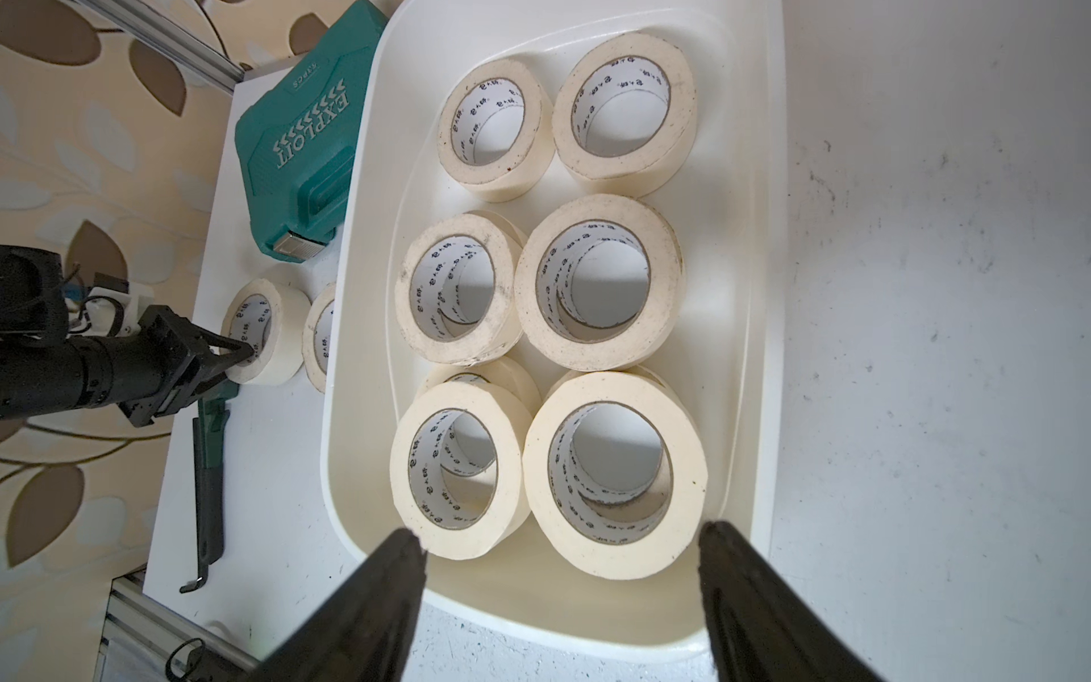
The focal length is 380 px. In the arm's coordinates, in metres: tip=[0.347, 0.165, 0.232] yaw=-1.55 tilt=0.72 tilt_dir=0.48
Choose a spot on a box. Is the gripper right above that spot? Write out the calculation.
Box: pixel (365, 353)
Spot straight below the gripper: (653, 454)
Error right in the picture ≈ -0.241 m
Error up in the picture ≈ 0.075 m
Picture right, in the arm's axes = (cos(yaw), sin(yaw)) = (cos(-1.55), sin(-1.55)) = (0.021, -1.000)
Picture up, in the arm's axes = (-sin(yaw), cos(yaw)) = (1.000, 0.021)
Move = error right × picture right + error up × picture up = -0.241 × (0.021, -1.000) + 0.075 × (1.000, 0.021) = (0.070, 0.243) m
Target = tip + move = (0.347, 0.165) + (0.070, 0.243) = (0.417, 0.408) m
Distance to move = √(0.070² + 0.243²) = 0.253 m
Lined up (within 0.02 m)? 0.253 ≥ 0.02, so no
